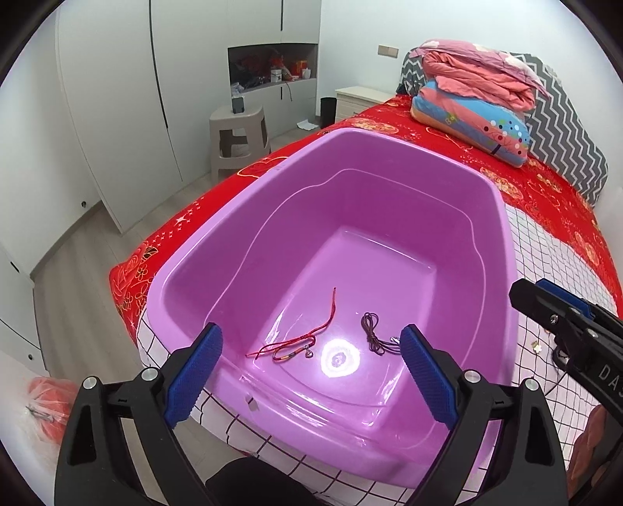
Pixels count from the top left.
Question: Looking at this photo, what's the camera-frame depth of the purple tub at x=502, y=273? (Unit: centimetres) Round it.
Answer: 16 centimetres.

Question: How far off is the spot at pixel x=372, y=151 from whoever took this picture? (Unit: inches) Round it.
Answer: 13 inches.

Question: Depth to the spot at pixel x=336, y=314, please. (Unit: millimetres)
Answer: 329 millimetres.

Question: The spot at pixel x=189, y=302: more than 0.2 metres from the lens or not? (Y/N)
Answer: N.

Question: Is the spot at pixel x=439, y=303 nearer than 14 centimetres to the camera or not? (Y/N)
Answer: N.

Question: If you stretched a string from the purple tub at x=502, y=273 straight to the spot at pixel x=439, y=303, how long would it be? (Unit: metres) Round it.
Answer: 0.15 metres.

